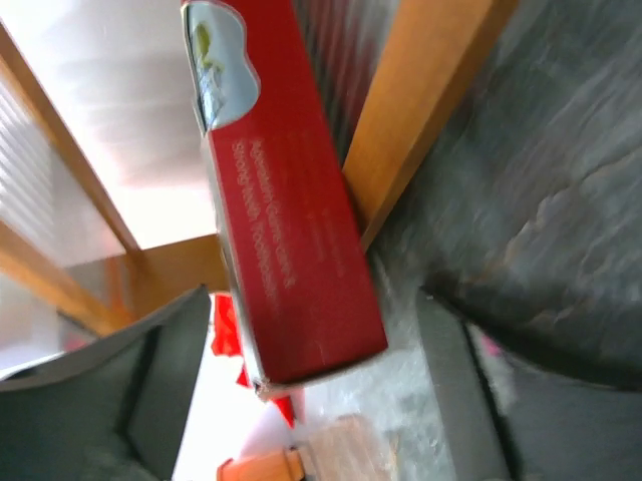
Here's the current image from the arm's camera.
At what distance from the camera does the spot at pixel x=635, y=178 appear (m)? 0.071 meters.
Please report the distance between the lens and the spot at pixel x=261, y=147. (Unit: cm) 12.6 centimeters.
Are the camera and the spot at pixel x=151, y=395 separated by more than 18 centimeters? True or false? False.
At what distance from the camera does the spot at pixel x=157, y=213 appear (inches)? 20.9 inches.
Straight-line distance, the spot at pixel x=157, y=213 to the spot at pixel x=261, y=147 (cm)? 45.2 centimeters.
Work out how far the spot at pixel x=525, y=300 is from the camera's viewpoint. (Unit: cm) 10.3 centimeters.
